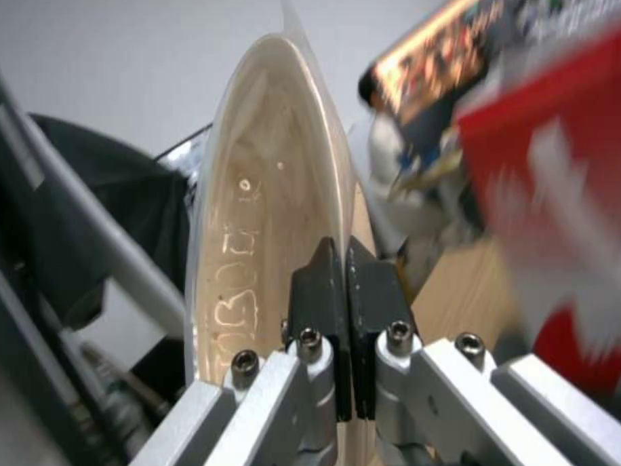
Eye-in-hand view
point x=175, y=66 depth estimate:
2637 mm
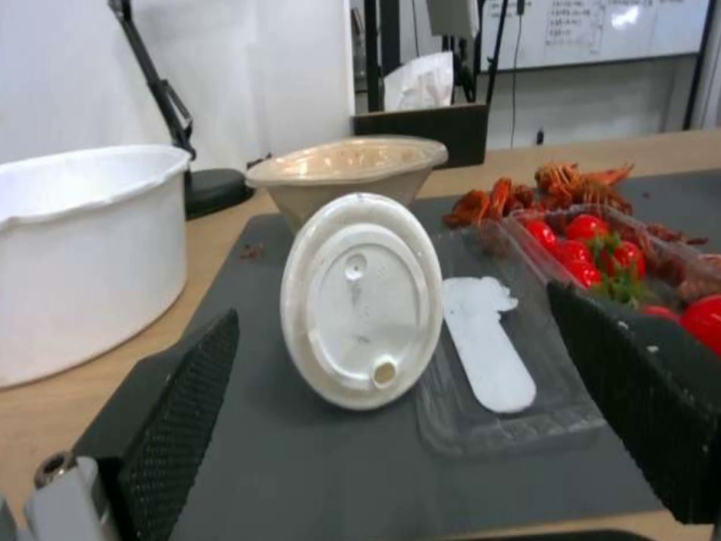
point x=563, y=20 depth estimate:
2329 mm
